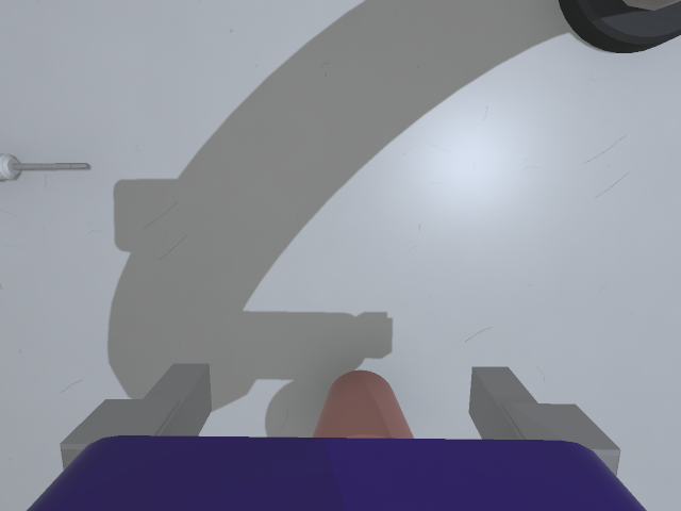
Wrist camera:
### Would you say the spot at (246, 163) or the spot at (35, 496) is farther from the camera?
the spot at (35, 496)

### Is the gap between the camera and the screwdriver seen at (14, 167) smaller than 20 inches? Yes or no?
yes

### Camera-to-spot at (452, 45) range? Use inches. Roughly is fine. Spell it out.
ten inches

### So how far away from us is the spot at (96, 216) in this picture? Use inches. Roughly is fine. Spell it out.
eleven inches

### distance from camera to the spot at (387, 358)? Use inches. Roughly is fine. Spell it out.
twelve inches

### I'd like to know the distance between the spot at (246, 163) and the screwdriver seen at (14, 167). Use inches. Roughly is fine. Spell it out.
six inches

